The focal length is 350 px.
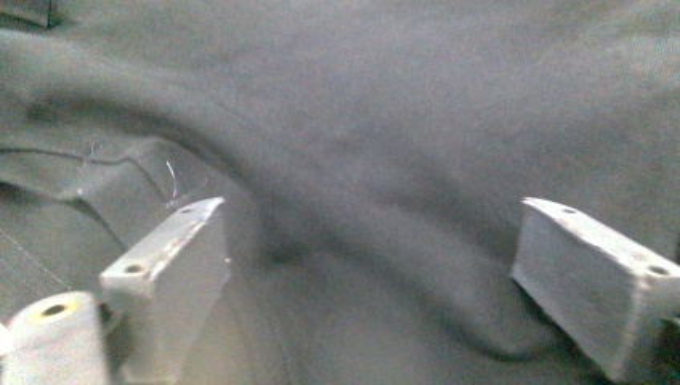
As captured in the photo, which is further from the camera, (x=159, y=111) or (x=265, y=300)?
(x=159, y=111)

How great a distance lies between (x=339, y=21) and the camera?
6.45 inches

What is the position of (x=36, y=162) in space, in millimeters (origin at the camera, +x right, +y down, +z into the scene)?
(-119, -11, 135)

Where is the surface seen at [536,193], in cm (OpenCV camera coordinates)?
(6.1, 0.0, 10.8)

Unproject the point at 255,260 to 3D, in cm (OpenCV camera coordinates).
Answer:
(-2.6, 2.1, 10.8)

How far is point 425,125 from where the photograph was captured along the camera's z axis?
121 millimetres

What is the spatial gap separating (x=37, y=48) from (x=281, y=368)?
185 mm

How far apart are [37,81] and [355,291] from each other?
169 millimetres

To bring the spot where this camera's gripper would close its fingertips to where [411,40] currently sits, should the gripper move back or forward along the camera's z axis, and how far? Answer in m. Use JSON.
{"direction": "forward", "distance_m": 0.037}

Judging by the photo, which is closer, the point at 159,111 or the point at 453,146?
the point at 453,146

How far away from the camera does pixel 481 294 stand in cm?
9.7

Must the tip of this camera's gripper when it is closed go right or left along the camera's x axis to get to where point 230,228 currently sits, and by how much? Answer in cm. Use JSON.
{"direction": "left", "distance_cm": 4.4}

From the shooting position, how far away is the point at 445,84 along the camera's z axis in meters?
0.131

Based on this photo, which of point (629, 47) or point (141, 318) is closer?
point (141, 318)

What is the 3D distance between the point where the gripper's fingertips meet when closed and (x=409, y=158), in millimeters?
24

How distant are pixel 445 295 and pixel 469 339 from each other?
13mm

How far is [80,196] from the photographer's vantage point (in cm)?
11.7

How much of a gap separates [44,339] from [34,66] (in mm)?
164

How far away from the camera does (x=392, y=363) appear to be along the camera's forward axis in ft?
0.304

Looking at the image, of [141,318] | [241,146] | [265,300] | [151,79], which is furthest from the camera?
[151,79]

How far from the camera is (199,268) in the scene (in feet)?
0.252

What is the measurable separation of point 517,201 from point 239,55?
5.04 inches

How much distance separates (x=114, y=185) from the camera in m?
0.119

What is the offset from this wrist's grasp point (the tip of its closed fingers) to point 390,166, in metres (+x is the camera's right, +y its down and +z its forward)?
(0.008, -0.015, 0.005)

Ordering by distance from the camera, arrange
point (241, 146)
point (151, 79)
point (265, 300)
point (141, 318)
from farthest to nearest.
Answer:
point (151, 79) > point (241, 146) > point (265, 300) > point (141, 318)

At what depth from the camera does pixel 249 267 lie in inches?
4.19
